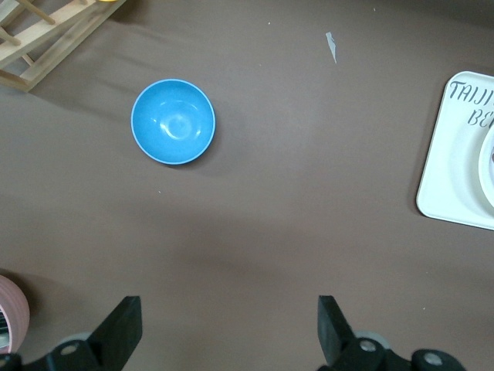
Input: How far should the fingers shift up or down, in the wrist frame, to be in line with the blue bowl seen at 172,119? Report lengths in millimetres. Just the number. Positive means up.
Output: +150
Input: For alignment with the blue bowl seen at 172,119, would you move the gripper left or right?
Output: left
Input: If I'm looking through this camera, how far away is the blue bowl seen at 172,119? Report lengths in millimetres. Just the number.
Output: 513
